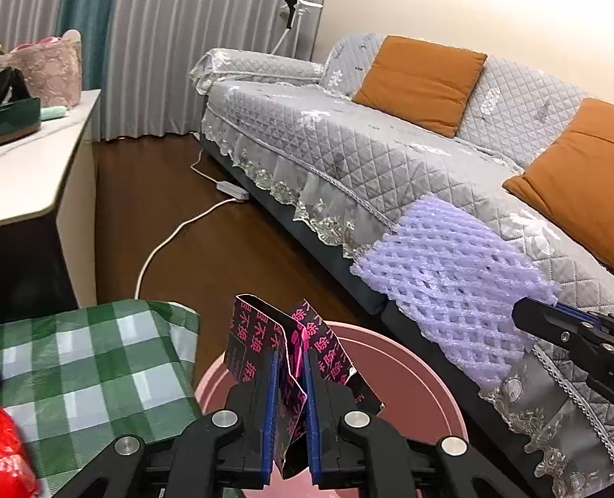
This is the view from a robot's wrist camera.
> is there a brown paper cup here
Nope
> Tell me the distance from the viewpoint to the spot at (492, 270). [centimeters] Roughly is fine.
17 cm
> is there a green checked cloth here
Yep
